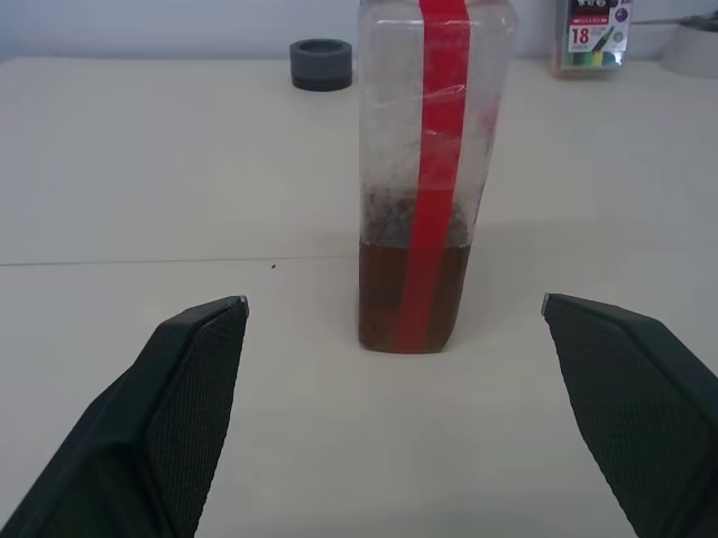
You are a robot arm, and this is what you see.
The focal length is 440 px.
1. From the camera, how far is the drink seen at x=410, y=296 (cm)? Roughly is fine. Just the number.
17
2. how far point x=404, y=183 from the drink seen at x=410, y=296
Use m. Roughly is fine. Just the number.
0.05
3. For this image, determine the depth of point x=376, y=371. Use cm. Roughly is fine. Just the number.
18
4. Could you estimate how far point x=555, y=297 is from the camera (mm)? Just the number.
97
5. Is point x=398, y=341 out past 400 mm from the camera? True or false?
false
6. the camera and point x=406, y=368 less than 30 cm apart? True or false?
true
